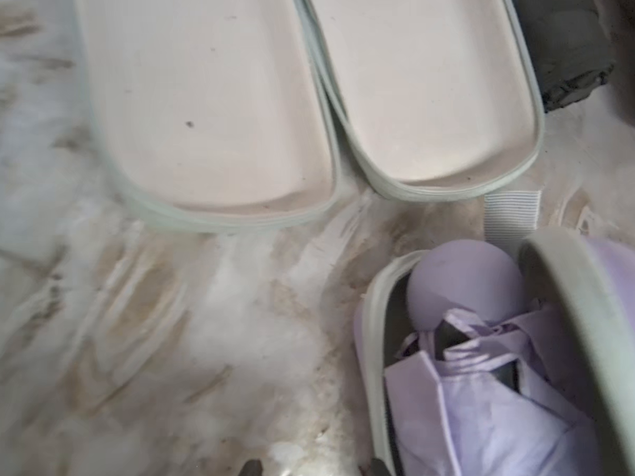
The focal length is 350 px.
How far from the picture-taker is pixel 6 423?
0.097 meters

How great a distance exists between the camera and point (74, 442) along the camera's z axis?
0.102 metres

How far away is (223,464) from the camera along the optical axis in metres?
0.113

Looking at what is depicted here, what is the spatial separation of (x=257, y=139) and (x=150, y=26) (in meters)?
0.050

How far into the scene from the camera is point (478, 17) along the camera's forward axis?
180mm

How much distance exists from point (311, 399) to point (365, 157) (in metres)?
0.091

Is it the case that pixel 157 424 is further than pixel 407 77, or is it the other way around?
pixel 407 77

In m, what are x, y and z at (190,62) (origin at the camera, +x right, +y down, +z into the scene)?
(-0.046, -0.059, 0.136)

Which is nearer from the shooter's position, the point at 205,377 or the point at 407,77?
the point at 205,377

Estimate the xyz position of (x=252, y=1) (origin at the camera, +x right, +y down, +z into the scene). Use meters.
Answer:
(-0.027, -0.090, 0.157)

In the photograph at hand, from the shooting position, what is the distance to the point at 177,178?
120mm

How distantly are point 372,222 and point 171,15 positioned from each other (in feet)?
0.350

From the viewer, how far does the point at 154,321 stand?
0.388 feet

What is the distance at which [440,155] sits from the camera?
0.546ft

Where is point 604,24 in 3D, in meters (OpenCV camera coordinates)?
(0.212, -0.146, 0.278)

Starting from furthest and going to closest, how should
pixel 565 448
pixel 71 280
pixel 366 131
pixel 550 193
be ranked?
1. pixel 550 193
2. pixel 366 131
3. pixel 71 280
4. pixel 565 448

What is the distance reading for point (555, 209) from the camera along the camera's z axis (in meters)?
0.207

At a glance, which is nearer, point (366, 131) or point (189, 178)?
point (189, 178)

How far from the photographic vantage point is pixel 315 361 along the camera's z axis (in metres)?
0.134

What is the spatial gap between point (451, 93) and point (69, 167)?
16.2cm

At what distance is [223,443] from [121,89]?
0.376 ft

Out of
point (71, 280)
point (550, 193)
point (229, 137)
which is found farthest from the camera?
point (550, 193)
